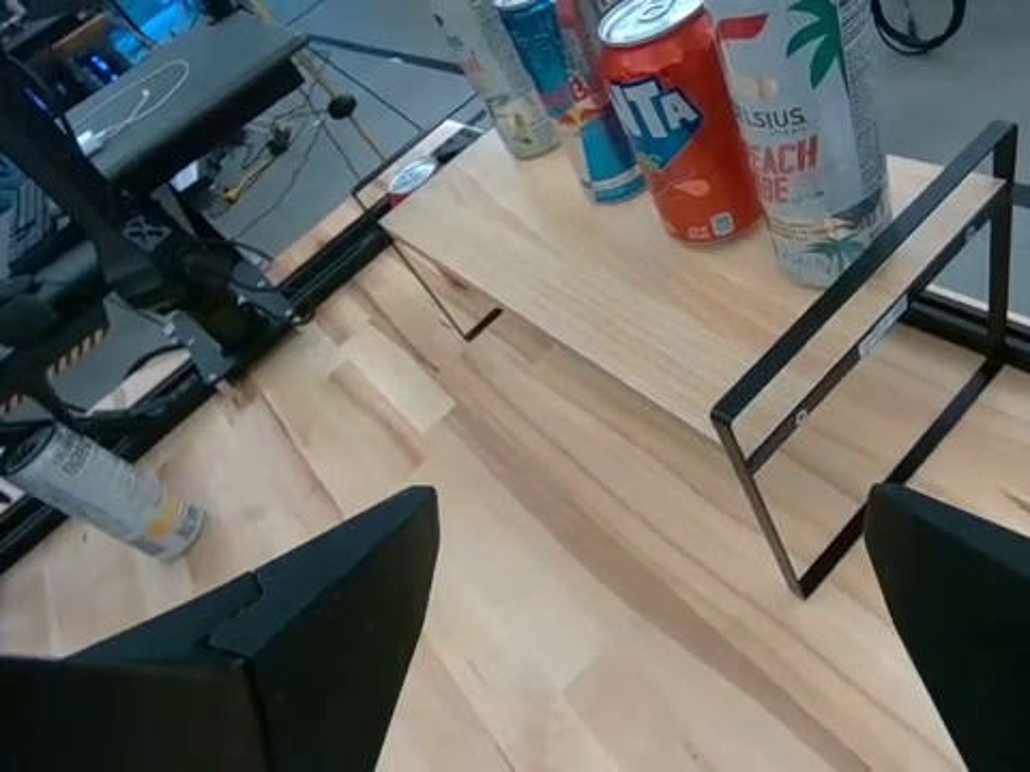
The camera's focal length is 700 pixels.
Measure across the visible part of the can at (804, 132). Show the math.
Physical size: about 5.1 cm
Endpoints: (748, 148), (876, 114)
Size in the image = sqrt((876 - 748)^2 + (148 - 114)^2) = 132 px
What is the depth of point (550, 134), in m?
0.517
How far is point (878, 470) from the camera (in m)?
0.429
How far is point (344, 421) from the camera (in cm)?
66.6
